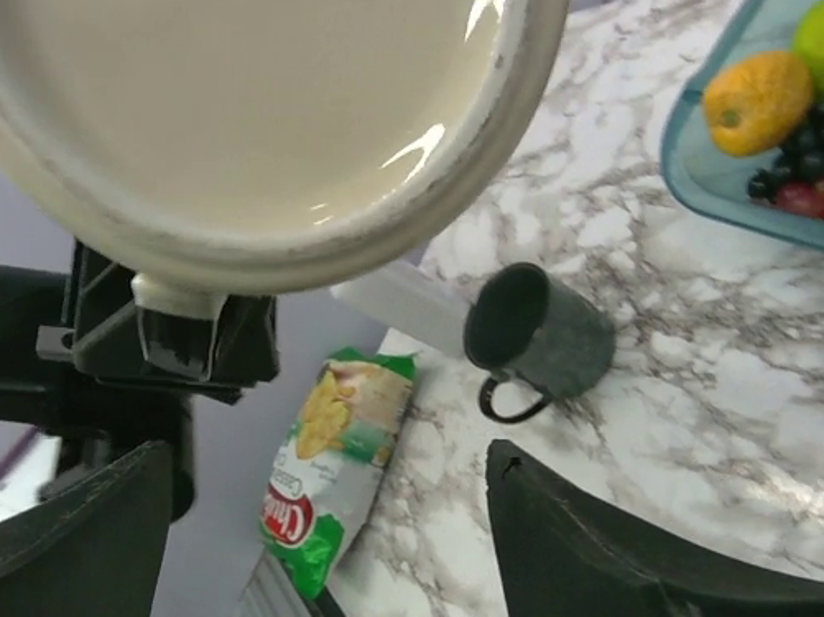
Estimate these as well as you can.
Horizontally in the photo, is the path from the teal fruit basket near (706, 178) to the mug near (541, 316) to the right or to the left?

left

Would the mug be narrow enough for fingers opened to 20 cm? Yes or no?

yes

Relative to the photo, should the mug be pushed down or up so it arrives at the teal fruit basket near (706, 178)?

up

